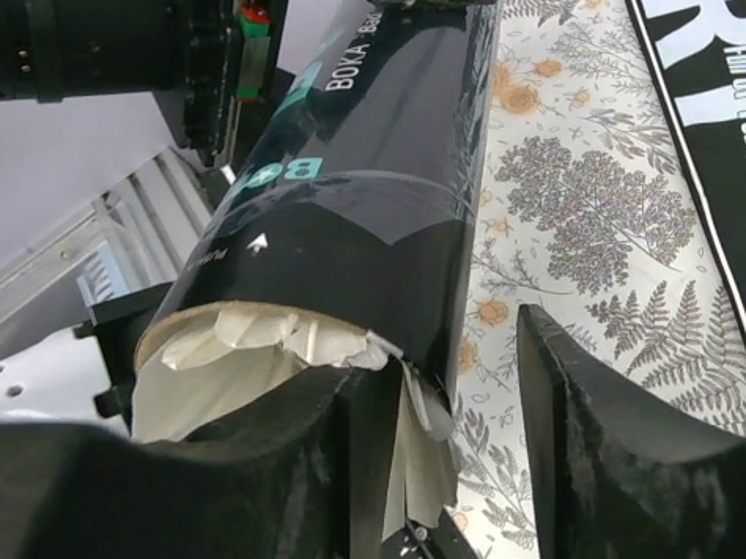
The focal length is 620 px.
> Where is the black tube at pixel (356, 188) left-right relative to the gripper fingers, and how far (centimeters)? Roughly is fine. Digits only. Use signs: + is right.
-2
